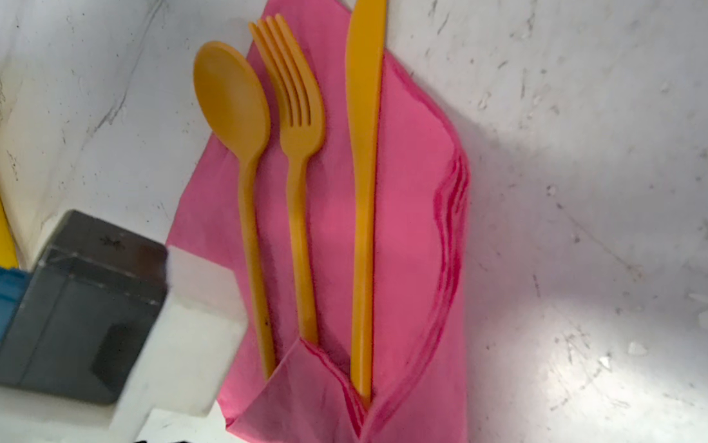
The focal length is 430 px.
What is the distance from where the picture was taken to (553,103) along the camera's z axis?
0.119 metres

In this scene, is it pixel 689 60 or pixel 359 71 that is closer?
pixel 689 60

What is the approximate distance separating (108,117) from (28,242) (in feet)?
0.715

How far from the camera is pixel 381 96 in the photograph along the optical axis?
0.149 metres

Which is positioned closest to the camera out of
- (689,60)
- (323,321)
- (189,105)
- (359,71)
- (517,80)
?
(689,60)

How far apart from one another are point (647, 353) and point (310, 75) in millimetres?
134

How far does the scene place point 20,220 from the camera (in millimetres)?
413

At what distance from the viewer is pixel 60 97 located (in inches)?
12.22

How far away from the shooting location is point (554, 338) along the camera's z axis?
12.8 centimetres

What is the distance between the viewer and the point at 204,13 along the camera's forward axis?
0.658ft

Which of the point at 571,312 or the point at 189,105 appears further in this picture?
the point at 189,105

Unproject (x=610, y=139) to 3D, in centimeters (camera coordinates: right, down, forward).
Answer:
(6.6, -2.0, 11.2)

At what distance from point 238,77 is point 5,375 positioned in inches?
4.83

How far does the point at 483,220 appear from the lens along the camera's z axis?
0.447ft

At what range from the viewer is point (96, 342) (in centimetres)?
9.1

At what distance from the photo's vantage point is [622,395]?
119mm

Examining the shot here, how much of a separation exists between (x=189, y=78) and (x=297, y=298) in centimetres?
11.6

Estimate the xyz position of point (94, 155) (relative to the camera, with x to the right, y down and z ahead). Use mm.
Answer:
(-173, -41, 294)

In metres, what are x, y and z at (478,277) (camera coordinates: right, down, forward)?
(0.041, 0.017, 0.140)

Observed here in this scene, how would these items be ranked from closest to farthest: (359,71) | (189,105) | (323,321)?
(359,71) < (323,321) < (189,105)
